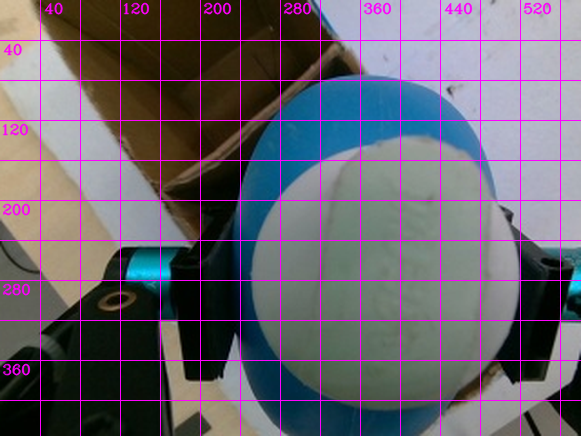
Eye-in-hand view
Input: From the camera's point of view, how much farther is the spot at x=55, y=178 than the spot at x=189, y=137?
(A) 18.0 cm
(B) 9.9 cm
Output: (B) 9.9 cm
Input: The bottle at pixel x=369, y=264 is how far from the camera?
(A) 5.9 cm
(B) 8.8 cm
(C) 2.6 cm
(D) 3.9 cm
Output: (A) 5.9 cm
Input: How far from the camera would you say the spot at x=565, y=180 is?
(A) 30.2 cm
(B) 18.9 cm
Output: (A) 30.2 cm
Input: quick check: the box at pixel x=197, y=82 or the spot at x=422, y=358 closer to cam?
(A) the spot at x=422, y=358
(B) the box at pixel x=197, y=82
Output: (A) the spot at x=422, y=358
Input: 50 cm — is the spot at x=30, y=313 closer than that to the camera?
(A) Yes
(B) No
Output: (B) No
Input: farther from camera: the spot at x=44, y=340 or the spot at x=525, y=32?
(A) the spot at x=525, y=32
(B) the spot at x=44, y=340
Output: (A) the spot at x=525, y=32
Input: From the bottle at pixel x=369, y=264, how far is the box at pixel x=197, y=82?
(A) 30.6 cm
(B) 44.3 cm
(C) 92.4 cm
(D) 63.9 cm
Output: (A) 30.6 cm
